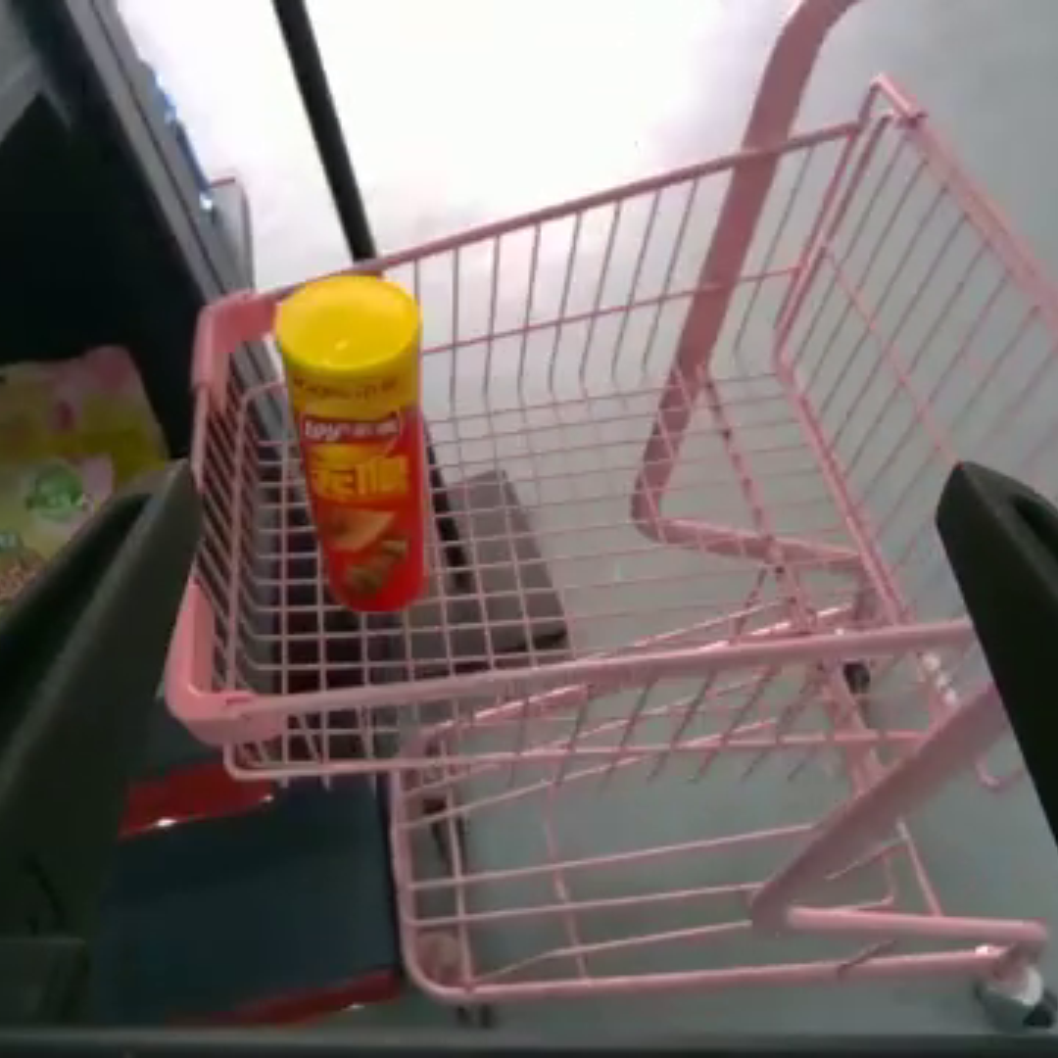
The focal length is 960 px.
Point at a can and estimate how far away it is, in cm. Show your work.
Location: (348, 327)
Opposite edges: (301, 446), (424, 440)
Apparent size = sqrt((424 - 301)**2 + (446 - 440)**2) = 123 px
Real size ~ 6.3 cm
Depth = focal length * real size / apparent size = 960 * 6.3 / 123 = 49.2 cm
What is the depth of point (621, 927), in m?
1.026
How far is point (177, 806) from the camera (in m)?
0.668
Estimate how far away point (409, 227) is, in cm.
195.7
